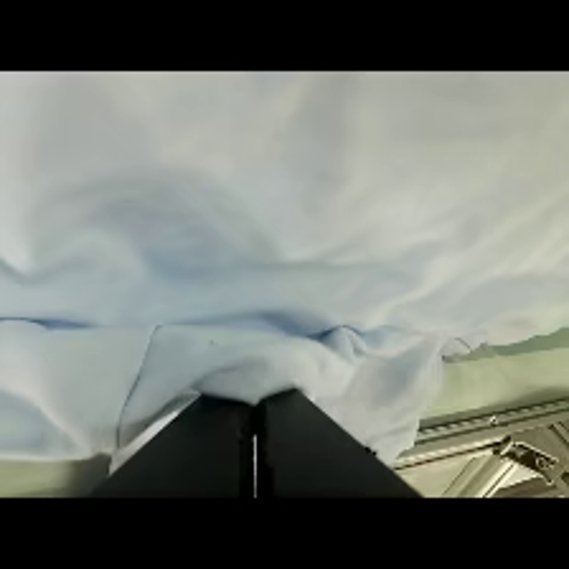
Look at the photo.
the spot at pixel (532, 440) distance from lens (cm) = 43
the spot at pixel (476, 387) z-depth (cm) = 35
depth at the spot at pixel (539, 367) (cm) = 36
the spot at pixel (539, 367) / the spot at pixel (532, 440) distance (cm) = 9
the spot at pixel (560, 367) depth estimate (cm) = 38
the spot at pixel (476, 387) to the spot at pixel (522, 435) straight line (cm) = 10
